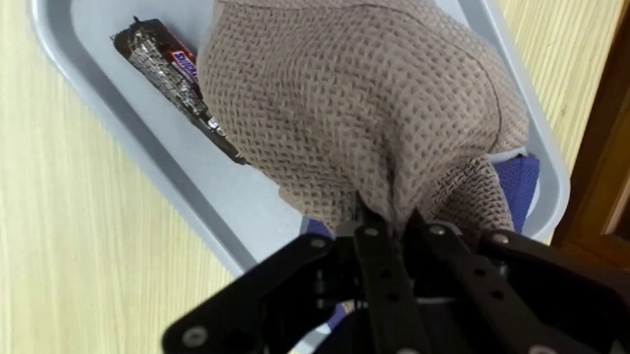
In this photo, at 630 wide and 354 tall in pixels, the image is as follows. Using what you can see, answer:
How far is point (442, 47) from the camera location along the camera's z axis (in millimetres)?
134

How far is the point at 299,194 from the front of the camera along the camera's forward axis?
0.154 meters

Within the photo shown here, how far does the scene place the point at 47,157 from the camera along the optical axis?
0.298 metres

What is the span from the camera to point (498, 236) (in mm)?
123

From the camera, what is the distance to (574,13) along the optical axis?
0.321m

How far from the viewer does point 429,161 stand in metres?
0.130

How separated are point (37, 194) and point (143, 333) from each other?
0.502 feet

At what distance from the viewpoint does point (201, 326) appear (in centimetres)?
8.8

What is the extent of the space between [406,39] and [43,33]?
255mm

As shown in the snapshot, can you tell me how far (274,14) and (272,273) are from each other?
0.104 m

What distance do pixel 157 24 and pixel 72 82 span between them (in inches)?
2.84

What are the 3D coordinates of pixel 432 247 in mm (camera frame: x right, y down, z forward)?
(37, 22, 120)

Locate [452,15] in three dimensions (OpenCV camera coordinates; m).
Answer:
(0.111, -0.130, 0.308)

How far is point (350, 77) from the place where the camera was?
13.4 cm

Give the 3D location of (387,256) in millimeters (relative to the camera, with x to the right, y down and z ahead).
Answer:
(21, 23, 110)

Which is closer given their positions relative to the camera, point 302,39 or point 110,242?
point 302,39

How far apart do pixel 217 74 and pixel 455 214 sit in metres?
0.110

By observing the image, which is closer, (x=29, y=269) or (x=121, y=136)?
(x=121, y=136)

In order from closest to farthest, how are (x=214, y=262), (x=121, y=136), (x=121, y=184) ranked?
(x=121, y=136) < (x=121, y=184) < (x=214, y=262)

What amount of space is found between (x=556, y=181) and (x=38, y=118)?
43.8 centimetres

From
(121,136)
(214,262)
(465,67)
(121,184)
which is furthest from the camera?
(214,262)

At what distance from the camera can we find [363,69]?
0.133m

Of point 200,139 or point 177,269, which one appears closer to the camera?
point 200,139
